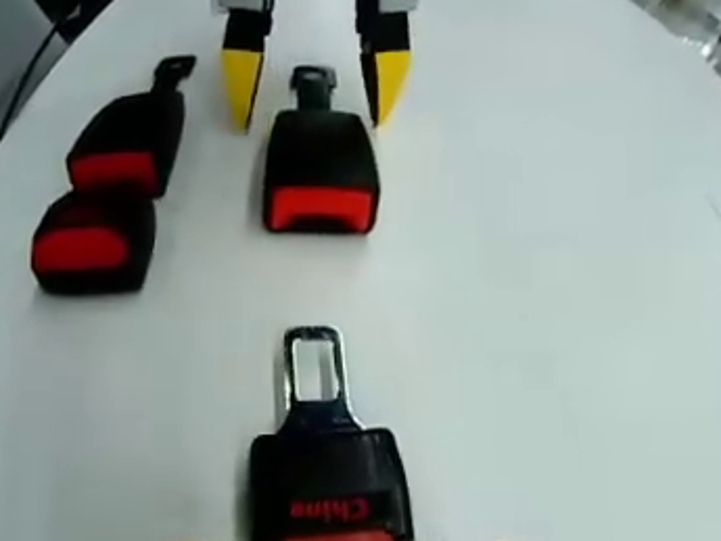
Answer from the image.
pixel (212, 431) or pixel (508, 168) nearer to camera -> Pixel (212, 431)
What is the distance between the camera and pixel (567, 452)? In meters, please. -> 0.168 m
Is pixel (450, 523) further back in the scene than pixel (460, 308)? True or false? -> False
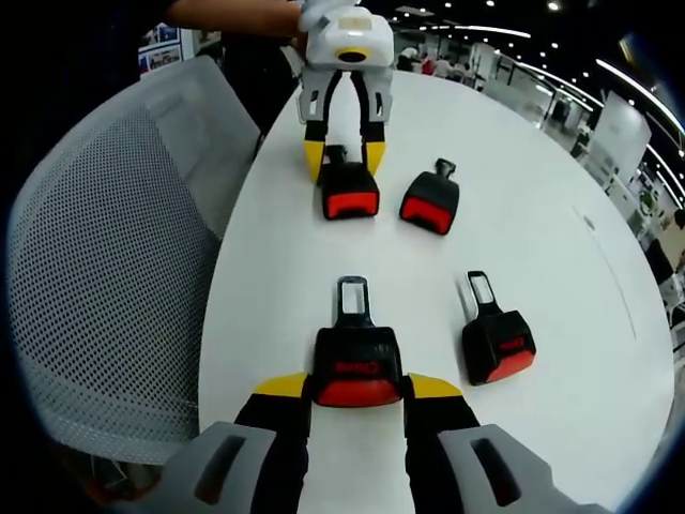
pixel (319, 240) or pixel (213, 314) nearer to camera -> Pixel (213, 314)
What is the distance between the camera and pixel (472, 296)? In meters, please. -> 0.164 m
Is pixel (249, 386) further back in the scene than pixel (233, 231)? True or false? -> False
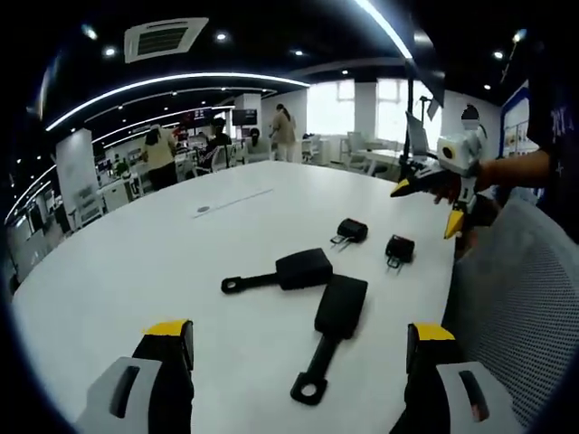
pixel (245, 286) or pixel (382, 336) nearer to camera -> Pixel (382, 336)
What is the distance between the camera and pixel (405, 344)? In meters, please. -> 0.173 m
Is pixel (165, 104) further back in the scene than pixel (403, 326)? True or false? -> True
